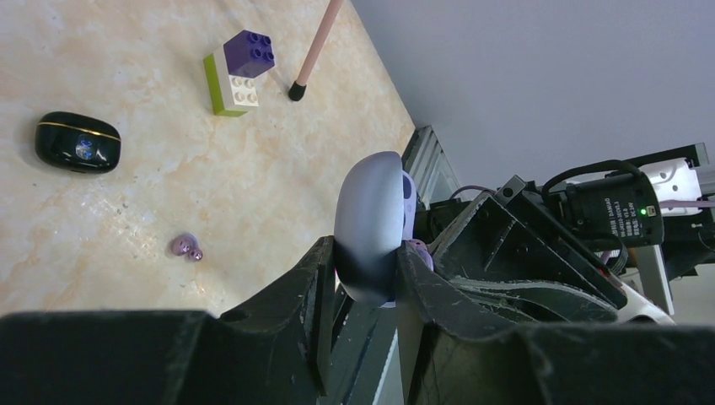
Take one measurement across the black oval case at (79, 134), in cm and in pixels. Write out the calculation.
Physical span: about 4.4 cm
Edges: (71, 170), (84, 115)
Apparent span = sqrt((84 - 71)^2 + (170 - 115)^2) = 57 px
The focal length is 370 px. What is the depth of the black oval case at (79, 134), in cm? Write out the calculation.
Distance = focal length * physical span / apparent span = 370 * 4.4 / 57 = 28.6 cm
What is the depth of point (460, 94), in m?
0.797
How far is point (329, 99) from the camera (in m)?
0.576
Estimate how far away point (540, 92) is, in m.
0.736
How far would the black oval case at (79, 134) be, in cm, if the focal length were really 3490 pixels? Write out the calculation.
Distance = focal length * physical span / apparent span = 3490 * 4.4 / 57 = 269.4 cm
